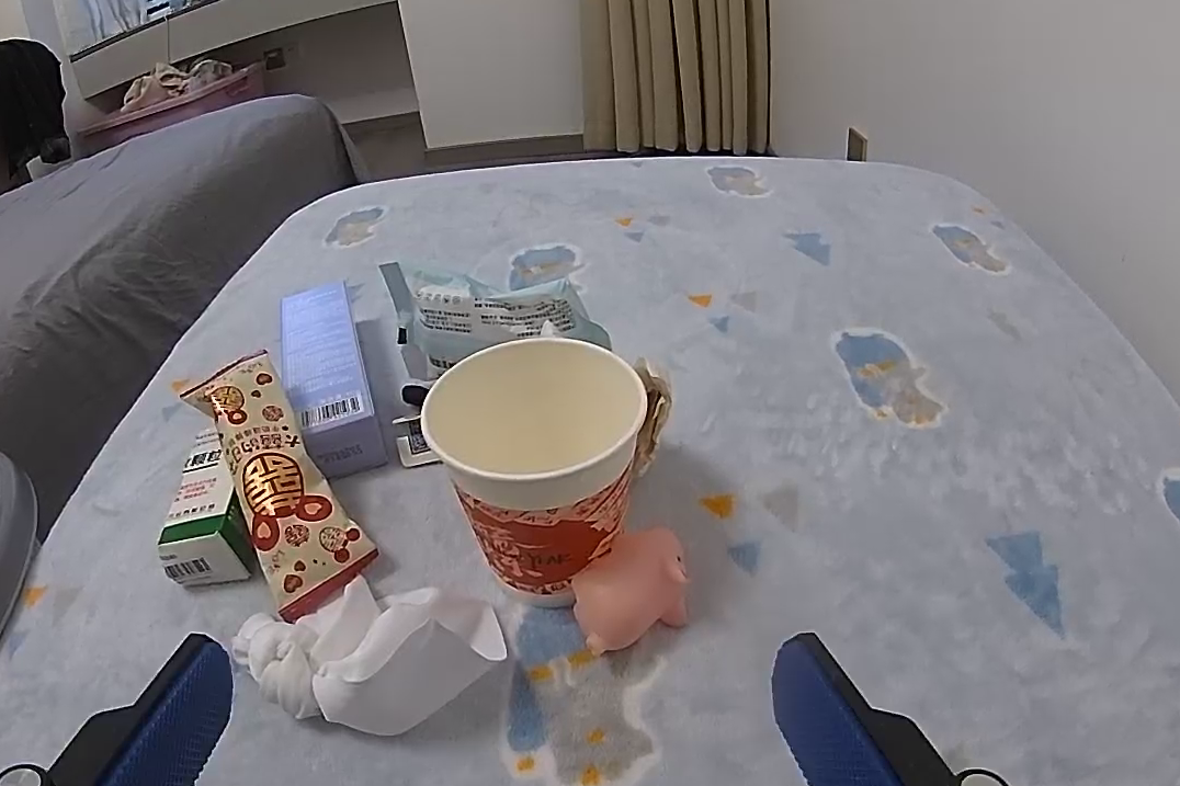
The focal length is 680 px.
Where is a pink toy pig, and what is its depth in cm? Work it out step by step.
Location: (636, 590)
Edge pixels: (575, 611), (686, 567)
Size in the image = √((686 − 575)² + (611 − 567)²) = 119 px
Physical size ≈ 4.1 cm
Depth = focal length × physical size ÷ size in the image = 680 × 4.1 ÷ 119 = 23.4 cm
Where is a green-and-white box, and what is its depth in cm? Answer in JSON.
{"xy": [202, 519], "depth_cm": 27.1}
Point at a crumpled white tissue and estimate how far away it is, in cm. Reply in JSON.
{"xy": [377, 656], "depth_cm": 21.5}
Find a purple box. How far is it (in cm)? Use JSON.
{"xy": [328, 375], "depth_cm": 33.0}
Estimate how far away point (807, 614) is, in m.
0.232
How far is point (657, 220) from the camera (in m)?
0.487
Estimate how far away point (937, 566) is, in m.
0.234
